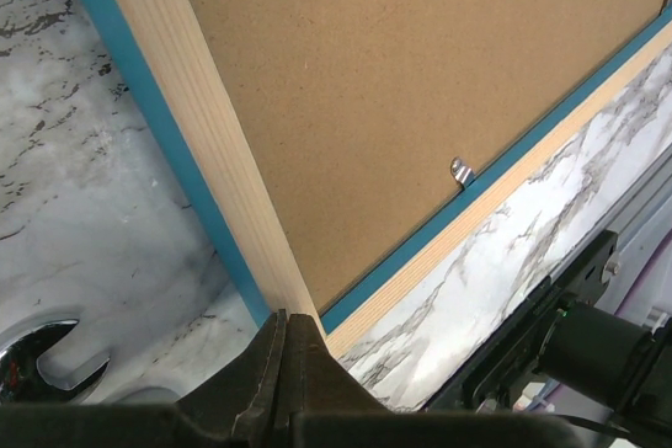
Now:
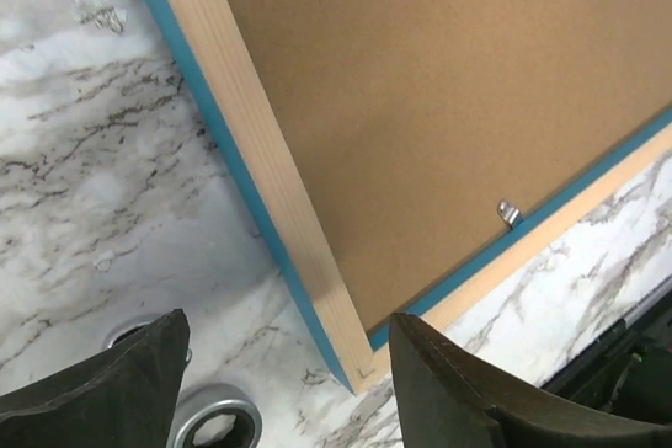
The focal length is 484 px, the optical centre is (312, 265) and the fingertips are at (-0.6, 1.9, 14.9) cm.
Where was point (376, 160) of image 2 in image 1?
[328, 110]
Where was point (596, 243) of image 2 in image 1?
[532, 202]
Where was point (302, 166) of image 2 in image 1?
[242, 117]
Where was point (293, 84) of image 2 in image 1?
[227, 4]
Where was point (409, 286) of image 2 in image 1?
[361, 256]
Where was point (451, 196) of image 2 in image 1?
[405, 153]
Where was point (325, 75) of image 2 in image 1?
out of view
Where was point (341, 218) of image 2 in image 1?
[289, 181]
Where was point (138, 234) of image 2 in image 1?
[24, 210]
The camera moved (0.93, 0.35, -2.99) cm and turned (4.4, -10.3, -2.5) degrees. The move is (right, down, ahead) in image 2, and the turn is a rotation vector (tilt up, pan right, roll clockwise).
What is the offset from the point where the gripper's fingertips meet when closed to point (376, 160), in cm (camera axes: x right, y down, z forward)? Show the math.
Match in image 1: (328, 110)
Lens distortion: small
Without the rotation = (328, 110) rotated by (-4.4, 10.3, 2.5) degrees = (421, 150)
Parallax in x = 421 - 376 = 45 px
Pixels from centre = 421 - 312 = 109 px
Depth = (focal length * move right - pixels from centre * move ahead) / parallax = (484 * 0.93 - 109 * (-2.99)) / 45 = (450.12 - (-325.91)) / 45 = 776.03 / 45 = 17.2 cm
Right of the camera = (x - centre x) * depth / focal length = (376 - 312) * 17.2 / 484 = 2.3 cm
Down from the camera = (y - centre y) * depth / focal length = (160 - 265) * 17.2 / 484 = -3.7 cm
Offset = (right, down, depth) - fingertips = (2.3, -3.7, 17.2) - (-0.6, 1.9, 14.9) = (2.9, -5.6, 2.3) cm
Between the fingers? no
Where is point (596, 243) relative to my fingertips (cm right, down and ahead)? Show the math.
Match in image 1: (532, 202)
Lens distortion: small
Without the rotation = (532, 202) rotated by (-4.4, 10.3, 2.5) degrees = (648, 247)
Parallax in x = 648 - 596 = 52 px
Pixels from centre = 648 - 312 = 336 px
Depth = (focal length * move right - pixels from centre * move ahead) / parallax = (484 * 0.93 - 336 * (-2.99)) / 52 = (450.12 - (-1004.64)) / 52 = 1454.76 / 52 = 28.0 cm
Right of the camera ~ 16.7 cm
Down from the camera ~ -1.3 cm
Offset = (right, down, depth) - fingertips = (16.7, -1.3, 28.0) - (-0.6, 1.9, 14.9) = (17.3, -3.2, 13.1) cm
Between the fingers? no
